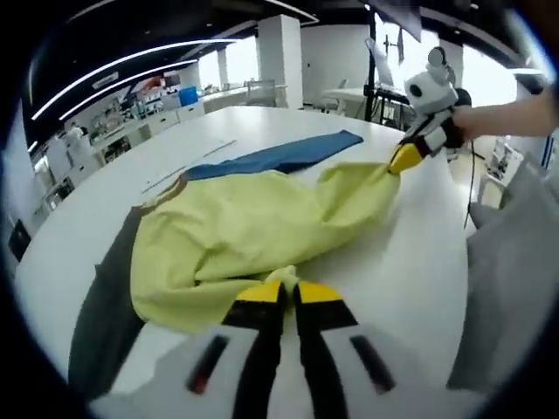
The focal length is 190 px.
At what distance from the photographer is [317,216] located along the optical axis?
209mm

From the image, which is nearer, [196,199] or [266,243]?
[266,243]

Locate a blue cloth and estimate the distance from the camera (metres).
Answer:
[279, 157], 0.383 metres

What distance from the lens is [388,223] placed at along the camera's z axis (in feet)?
0.74

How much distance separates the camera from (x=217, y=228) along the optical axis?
0.21 metres

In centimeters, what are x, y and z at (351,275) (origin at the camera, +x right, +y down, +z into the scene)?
(6.7, 7.5, 17.3)

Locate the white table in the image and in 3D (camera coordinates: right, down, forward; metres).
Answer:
(402, 262), at (0.134, 0.068, 0.176)

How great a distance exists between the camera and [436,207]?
239mm

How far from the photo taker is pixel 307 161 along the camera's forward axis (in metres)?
0.36

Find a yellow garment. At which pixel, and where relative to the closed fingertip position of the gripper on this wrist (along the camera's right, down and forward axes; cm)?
(253, 227), offset (-3.4, -2.5, 7.2)

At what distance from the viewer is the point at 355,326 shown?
0.205 feet

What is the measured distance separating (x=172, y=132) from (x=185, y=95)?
1.89 meters

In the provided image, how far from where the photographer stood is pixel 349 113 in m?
2.17

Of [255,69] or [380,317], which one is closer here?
[380,317]

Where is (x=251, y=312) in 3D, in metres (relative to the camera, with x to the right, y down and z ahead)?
(-0.018, 0.053, 0.078)

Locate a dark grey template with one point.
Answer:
(105, 305)

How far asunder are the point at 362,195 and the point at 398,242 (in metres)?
0.08

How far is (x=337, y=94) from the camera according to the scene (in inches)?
74.09

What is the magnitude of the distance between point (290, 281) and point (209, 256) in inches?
4.10

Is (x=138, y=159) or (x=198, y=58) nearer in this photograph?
(x=138, y=159)

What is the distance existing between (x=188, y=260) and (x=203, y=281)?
0.03 meters

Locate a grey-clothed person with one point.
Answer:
(515, 271)
